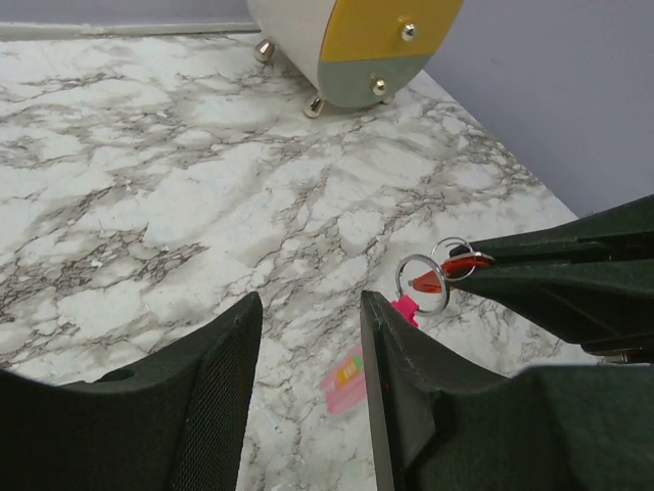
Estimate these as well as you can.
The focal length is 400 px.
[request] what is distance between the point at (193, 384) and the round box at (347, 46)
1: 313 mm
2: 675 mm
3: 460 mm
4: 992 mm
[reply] 3: 460 mm
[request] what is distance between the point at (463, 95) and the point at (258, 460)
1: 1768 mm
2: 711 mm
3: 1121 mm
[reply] 2: 711 mm
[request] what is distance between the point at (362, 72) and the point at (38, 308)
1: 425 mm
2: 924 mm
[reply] 1: 425 mm
